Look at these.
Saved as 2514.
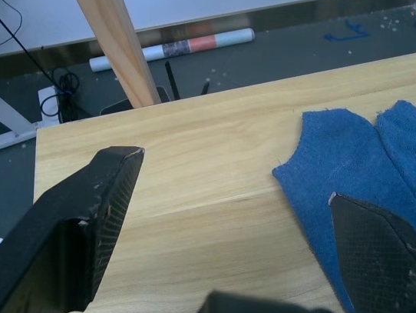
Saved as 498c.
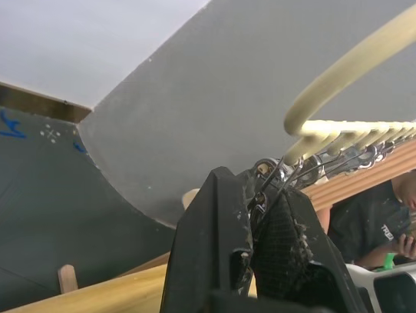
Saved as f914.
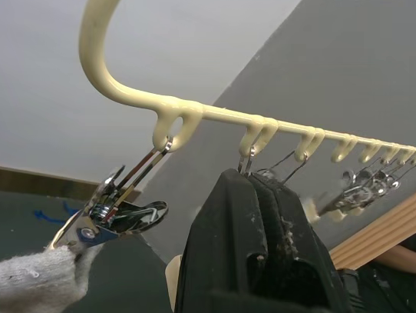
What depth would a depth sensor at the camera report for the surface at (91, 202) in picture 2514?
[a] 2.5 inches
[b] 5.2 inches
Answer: a
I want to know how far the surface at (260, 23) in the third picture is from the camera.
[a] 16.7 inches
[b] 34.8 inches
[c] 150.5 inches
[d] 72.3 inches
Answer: b
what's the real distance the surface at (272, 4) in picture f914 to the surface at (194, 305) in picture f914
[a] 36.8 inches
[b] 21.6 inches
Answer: a
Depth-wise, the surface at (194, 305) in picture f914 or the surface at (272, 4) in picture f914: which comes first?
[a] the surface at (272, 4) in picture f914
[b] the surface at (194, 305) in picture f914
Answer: b
